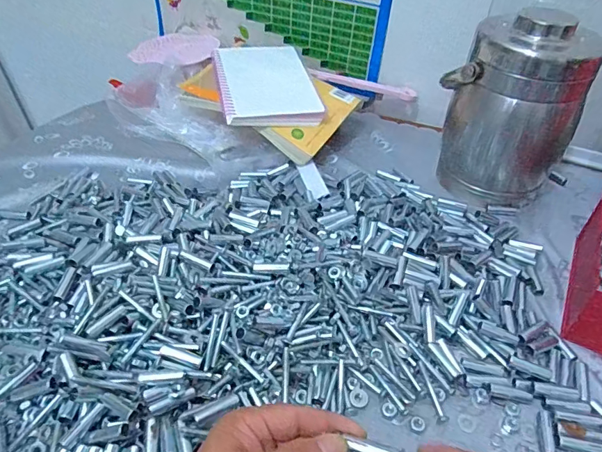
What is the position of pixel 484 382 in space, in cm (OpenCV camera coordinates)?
(17.3, 14.8, 41.5)

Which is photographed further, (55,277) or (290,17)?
(290,17)

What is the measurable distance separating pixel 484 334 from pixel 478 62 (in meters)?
0.318

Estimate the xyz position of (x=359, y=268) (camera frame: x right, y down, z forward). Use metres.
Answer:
(0.062, 0.045, 0.465)

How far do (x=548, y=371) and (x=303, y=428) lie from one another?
0.864ft

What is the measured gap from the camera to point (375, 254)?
18.85 inches

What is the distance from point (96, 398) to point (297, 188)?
1.154 ft

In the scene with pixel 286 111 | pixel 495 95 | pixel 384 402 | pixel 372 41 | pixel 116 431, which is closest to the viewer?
pixel 116 431

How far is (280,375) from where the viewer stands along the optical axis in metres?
0.400

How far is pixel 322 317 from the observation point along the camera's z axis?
43.8 cm

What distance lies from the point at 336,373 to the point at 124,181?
1.353 ft

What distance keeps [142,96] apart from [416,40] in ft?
1.526

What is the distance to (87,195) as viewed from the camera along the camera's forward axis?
60.4 cm

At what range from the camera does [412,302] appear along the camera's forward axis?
1.492 ft

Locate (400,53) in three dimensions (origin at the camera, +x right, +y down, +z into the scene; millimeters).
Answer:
(171, -296, 754)

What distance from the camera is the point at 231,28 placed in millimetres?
841

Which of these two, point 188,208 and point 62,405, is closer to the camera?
point 62,405

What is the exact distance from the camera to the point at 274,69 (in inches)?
28.69

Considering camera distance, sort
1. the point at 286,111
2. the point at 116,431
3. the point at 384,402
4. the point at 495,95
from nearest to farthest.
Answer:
the point at 116,431
the point at 384,402
the point at 495,95
the point at 286,111

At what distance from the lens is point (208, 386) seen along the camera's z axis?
389 millimetres

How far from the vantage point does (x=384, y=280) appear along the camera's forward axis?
47.1cm

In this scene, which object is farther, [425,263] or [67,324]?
[425,263]

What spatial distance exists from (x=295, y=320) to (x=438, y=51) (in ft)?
1.770
